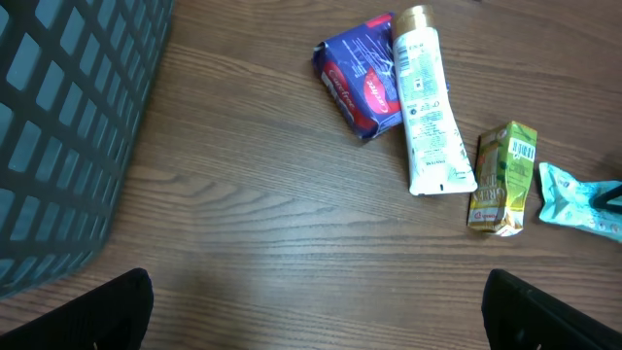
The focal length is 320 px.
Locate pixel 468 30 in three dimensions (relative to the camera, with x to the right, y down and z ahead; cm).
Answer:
(24.2, -22.4, 48.3)

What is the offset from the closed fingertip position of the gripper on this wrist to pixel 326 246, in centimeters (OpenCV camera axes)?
(1.7, 4.8, 27.2)

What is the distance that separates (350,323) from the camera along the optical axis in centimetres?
35.1

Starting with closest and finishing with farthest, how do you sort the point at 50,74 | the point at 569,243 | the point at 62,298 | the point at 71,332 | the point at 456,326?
the point at 71,332 → the point at 50,74 → the point at 62,298 → the point at 456,326 → the point at 569,243

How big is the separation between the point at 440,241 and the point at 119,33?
0.392 m

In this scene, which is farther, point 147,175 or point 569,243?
point 569,243

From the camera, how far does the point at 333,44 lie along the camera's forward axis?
0.366 meters

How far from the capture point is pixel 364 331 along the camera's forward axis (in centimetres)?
35.2

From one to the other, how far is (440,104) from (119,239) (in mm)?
373

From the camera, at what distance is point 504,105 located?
460 millimetres

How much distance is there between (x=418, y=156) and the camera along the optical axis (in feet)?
1.211

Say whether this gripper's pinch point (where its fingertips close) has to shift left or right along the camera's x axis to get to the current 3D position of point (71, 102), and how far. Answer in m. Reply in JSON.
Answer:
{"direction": "left", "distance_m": 0.148}

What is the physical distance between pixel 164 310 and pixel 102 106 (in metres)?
0.210

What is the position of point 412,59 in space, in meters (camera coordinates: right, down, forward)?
(0.110, -0.127, 0.344)

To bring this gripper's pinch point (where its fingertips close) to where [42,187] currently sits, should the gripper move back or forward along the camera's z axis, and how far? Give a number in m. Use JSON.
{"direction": "forward", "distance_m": 0.088}

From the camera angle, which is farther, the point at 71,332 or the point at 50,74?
the point at 50,74

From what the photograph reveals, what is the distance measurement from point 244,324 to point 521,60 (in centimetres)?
54.3

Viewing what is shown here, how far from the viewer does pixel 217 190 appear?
1.181ft

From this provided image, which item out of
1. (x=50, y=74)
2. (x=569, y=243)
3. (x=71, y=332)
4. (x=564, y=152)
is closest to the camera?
(x=71, y=332)

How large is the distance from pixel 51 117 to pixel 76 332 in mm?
163

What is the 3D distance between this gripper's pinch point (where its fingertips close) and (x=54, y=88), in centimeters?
18.5

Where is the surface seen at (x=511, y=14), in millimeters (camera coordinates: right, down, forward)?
(324, -262, 507)

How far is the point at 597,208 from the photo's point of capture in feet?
1.337

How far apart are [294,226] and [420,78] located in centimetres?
21.7

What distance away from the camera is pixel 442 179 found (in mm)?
366

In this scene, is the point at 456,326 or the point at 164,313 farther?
the point at 456,326

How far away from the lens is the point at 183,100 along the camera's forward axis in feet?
1.239
